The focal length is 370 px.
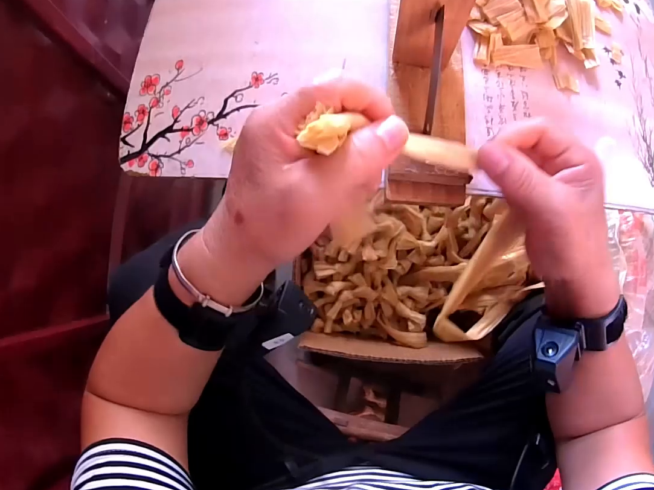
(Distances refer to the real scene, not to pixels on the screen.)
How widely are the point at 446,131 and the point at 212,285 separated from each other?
194mm

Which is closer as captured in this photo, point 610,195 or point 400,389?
point 610,195

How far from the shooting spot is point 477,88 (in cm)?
27.6

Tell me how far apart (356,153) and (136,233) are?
40.8 centimetres

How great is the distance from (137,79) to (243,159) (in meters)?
0.21

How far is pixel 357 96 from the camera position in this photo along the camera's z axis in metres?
0.17

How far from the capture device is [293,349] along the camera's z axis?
74.6 cm

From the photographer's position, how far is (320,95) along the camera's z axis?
161 mm

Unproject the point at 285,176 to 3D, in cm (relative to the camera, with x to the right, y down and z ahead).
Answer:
(-1.8, -3.0, 16.2)

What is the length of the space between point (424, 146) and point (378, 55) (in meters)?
0.14

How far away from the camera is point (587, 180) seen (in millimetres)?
180

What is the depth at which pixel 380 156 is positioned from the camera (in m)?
0.17

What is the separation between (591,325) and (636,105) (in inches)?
10.47

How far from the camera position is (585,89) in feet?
0.91

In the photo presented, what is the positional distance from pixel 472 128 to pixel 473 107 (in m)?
0.02

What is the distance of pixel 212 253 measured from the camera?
0.634 ft

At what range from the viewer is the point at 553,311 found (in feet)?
0.73

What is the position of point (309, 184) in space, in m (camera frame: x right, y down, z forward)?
(-0.008, -0.026, 0.160)

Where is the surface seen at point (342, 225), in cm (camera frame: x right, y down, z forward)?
(0.8, -1.1, 20.0)
